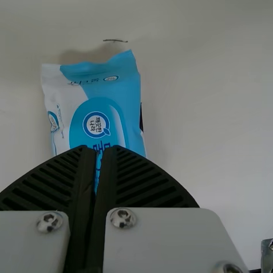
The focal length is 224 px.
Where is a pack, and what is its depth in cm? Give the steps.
Pixel: (98, 107)
Opposite edges: (50, 125), (141, 111)
Apparent size = √((141 − 50)² + (125 − 111)²) = 92 px
Actual size ≈ 7.4 cm
Distance from the camera = focal length × actual size / apparent size = 224 × 7.4 / 92 = 18.0 cm
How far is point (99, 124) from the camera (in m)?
0.168
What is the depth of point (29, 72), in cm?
20.6
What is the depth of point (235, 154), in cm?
23.8
